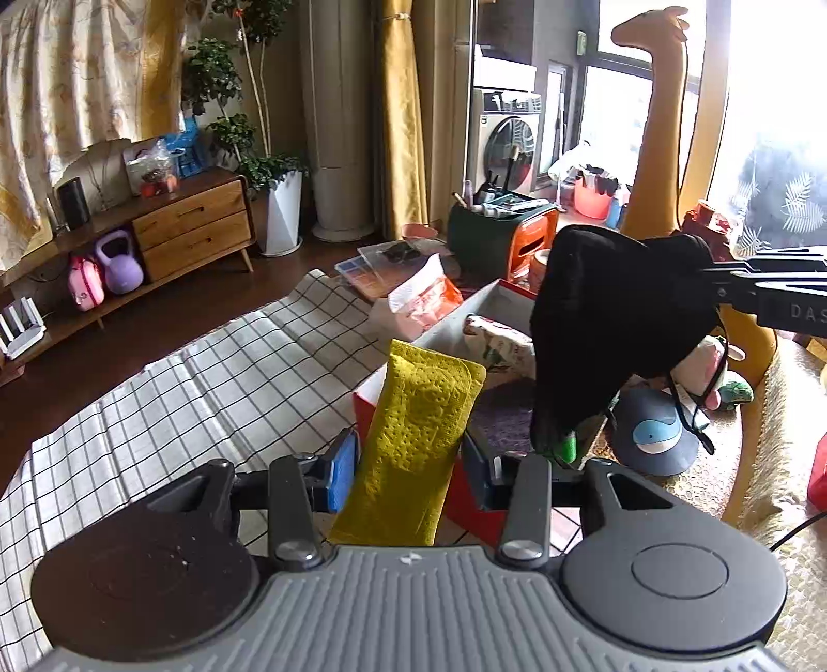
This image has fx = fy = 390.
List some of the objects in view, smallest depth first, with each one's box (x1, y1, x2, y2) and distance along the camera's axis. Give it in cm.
1. orange and white package: [370, 254, 463, 342], 50.7 cm
2. red and white box: [353, 280, 535, 545], 51.2 cm
3. clear plastic container: [358, 238, 450, 293], 63.6 cm
4. potted plant: [182, 0, 304, 256], 105.8 cm
5. pink bag: [68, 256, 104, 311], 108.4 cm
6. purple kettlebell: [95, 230, 144, 294], 118.6 cm

